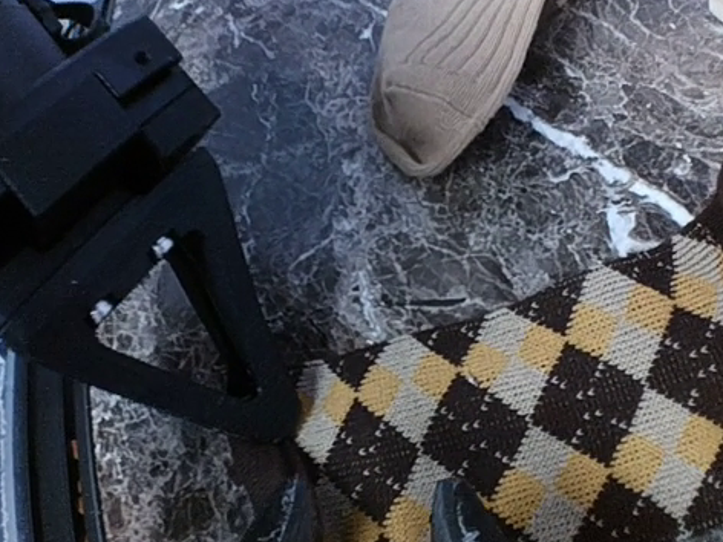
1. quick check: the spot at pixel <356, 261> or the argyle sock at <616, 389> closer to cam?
argyle sock at <616, 389>
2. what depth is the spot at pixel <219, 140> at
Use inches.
9.3
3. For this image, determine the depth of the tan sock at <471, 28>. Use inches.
6.5
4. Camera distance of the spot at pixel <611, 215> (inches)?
5.6
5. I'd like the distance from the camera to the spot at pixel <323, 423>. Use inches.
5.8
